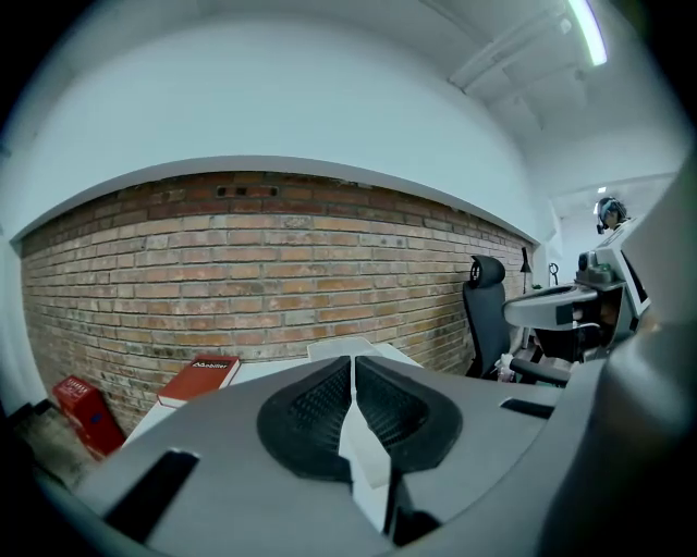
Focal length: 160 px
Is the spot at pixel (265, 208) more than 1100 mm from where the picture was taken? No
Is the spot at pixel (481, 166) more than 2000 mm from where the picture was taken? No
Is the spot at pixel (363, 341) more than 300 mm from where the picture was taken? Yes
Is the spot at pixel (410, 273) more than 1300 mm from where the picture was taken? No
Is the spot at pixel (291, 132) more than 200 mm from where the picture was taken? Yes
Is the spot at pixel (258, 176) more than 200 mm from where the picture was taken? Yes
